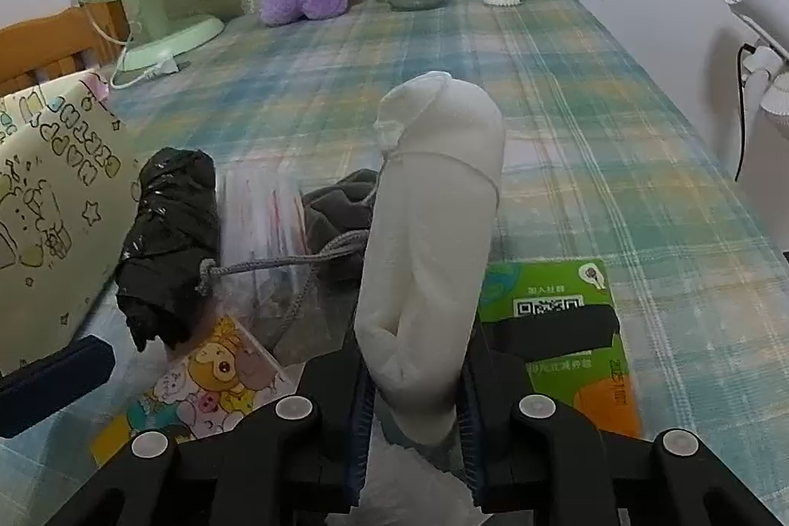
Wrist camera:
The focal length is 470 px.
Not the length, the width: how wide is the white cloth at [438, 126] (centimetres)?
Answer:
2.6 centimetres
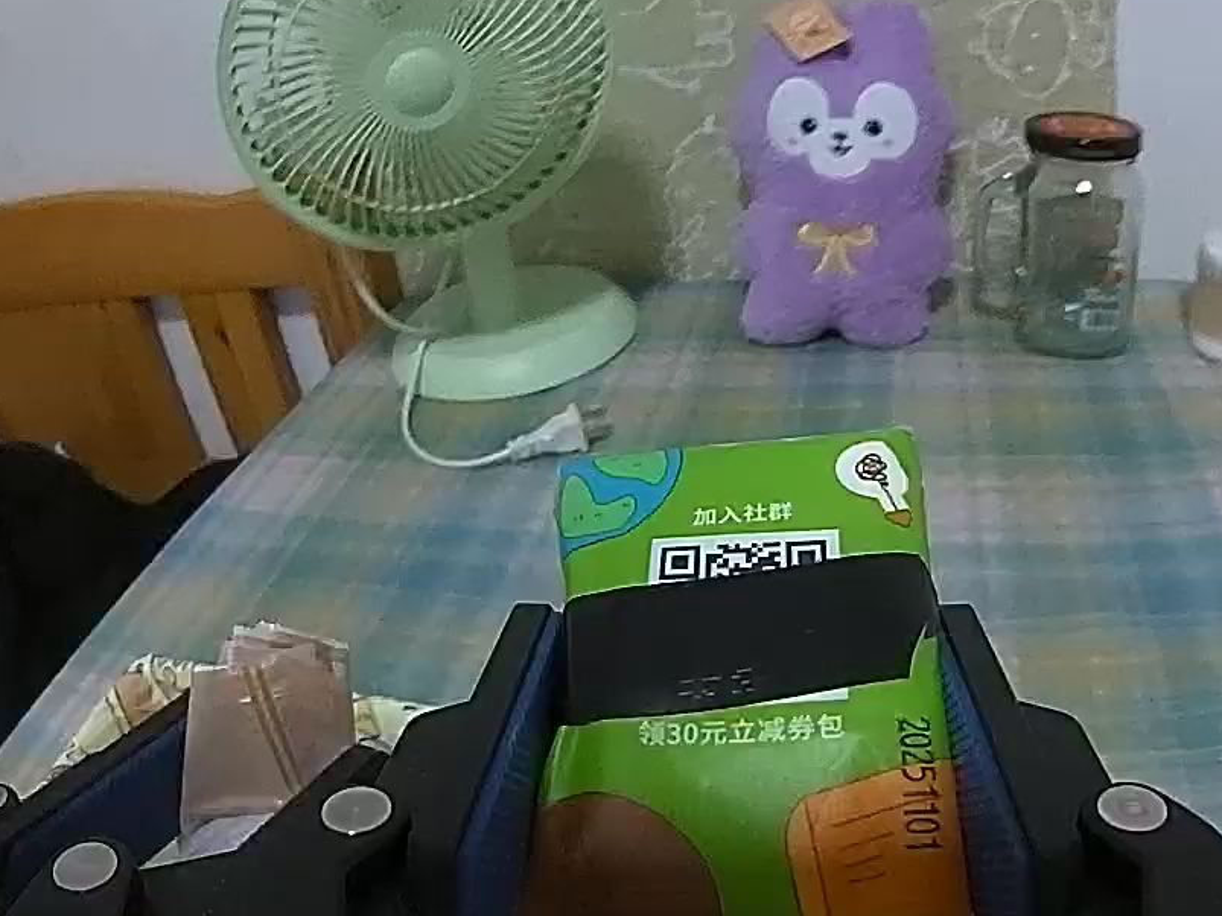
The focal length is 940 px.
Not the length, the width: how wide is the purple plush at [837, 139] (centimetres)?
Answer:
12.5 centimetres
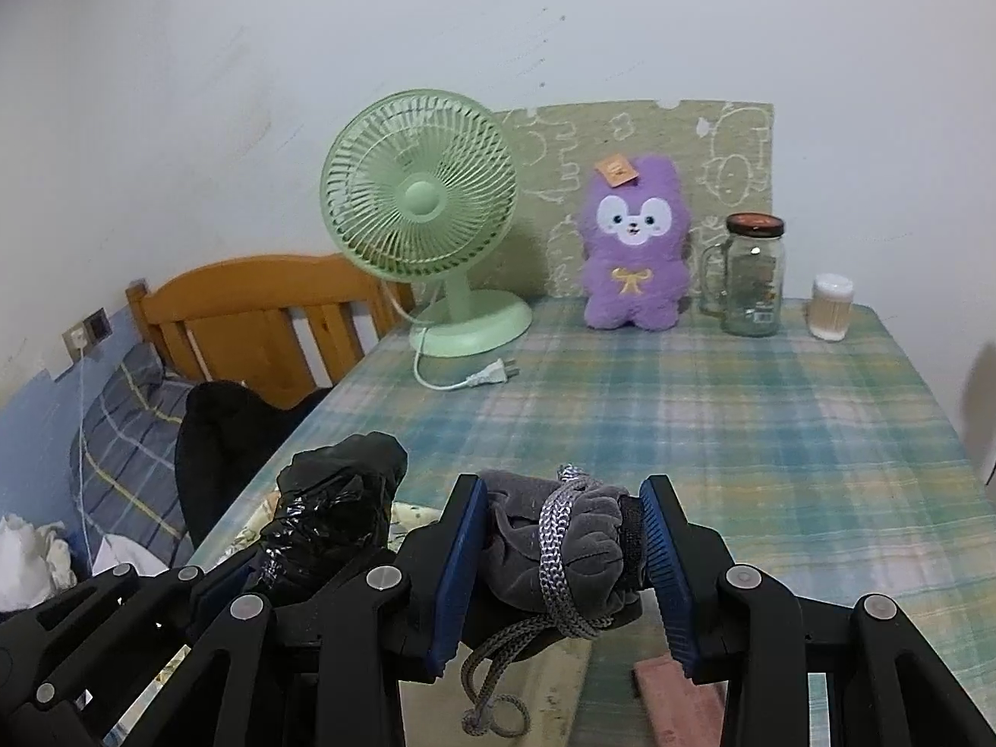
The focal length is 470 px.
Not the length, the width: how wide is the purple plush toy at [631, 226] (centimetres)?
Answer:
12.6 centimetres
